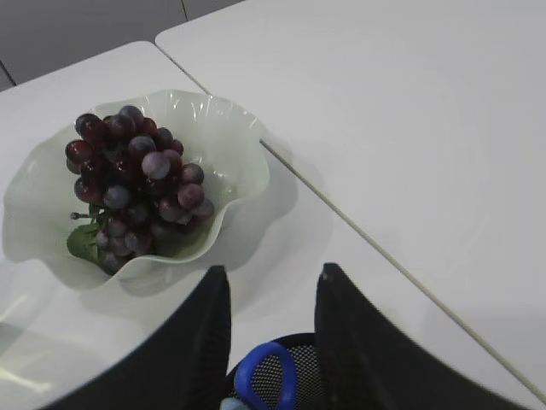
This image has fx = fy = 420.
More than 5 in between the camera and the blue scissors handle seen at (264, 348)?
yes
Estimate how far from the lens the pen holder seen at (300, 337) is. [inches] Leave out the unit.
7.0
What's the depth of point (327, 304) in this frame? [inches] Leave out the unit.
4.0
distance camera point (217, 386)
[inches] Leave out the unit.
3.8
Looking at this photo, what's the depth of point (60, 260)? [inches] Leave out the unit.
11.8
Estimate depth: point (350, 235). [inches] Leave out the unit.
13.5
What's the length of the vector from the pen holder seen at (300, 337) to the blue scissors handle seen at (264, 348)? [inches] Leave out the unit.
0.7
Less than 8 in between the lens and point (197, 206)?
no
